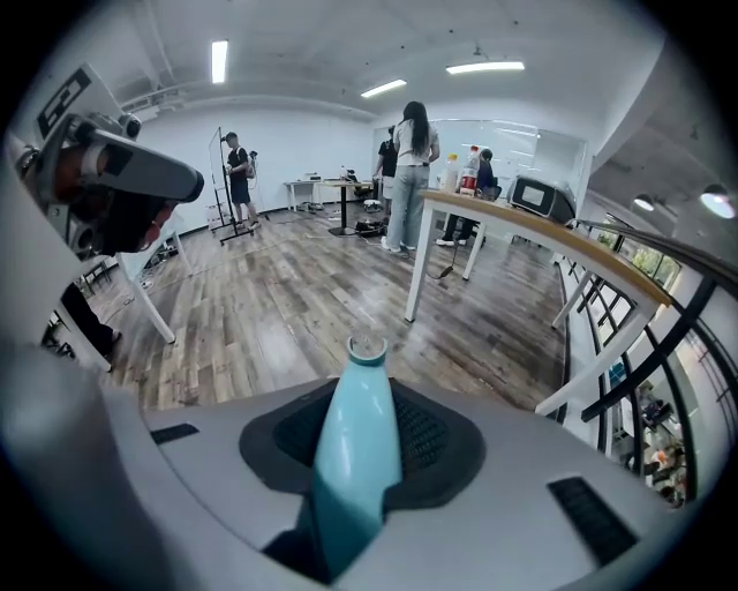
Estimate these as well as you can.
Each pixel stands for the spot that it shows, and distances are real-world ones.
Point x=452, y=150 and point x=299, y=148 are 3.81 meters apart.
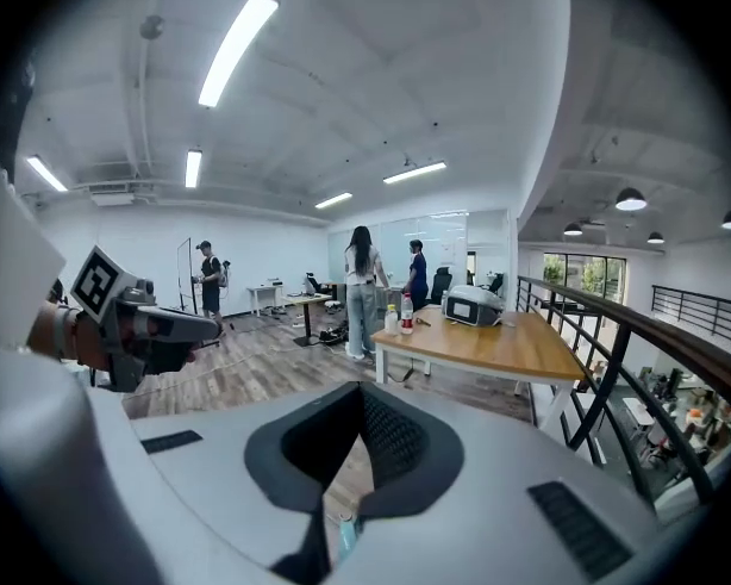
Point x=460, y=237 and point x=407, y=342 are 3.69 meters apart.
